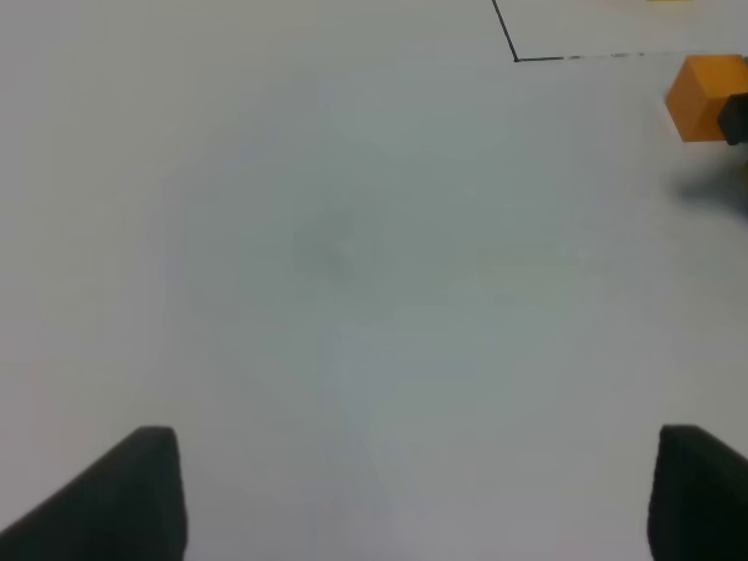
(1) After going 200 millimetres forward, am I still short of the orange block at (708, 78)? True or false?
Solution: true
(2) Relative to the hand, does the orange block at (708, 78) fall on the left or right?
Solution: right
